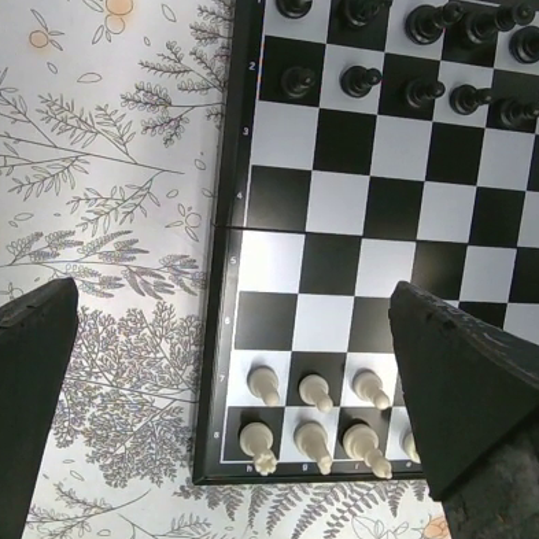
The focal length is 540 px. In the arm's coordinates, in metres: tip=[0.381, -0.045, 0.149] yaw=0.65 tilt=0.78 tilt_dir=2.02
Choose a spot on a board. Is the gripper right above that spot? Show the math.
Board: pixel (440, 206)
Going straight down, the gripper lands at: (181, 234)
Gap right in the picture ≈ 0.138 m
Gap up in the picture ≈ 0.017 m
Picture right, in the arm's axes = (cos(yaw), sin(yaw)) = (cos(0.65), sin(0.65)) = (0.796, 0.605)
Picture up, in the arm's axes = (-sin(yaw), cos(yaw)) = (-0.605, 0.796)
Move = gap right × picture right + gap up × picture up = 0.138 × (0.796, 0.605) + 0.017 × (-0.605, 0.796) = (0.100, 0.097) m
Goal = tip + move = (0.381, -0.045) + (0.100, 0.097) = (0.481, 0.052) m
Length of the move = √(0.100² + 0.097²) = 0.139 m
Lined up (within 0.02 m)? 0.139 ≥ 0.02, so no
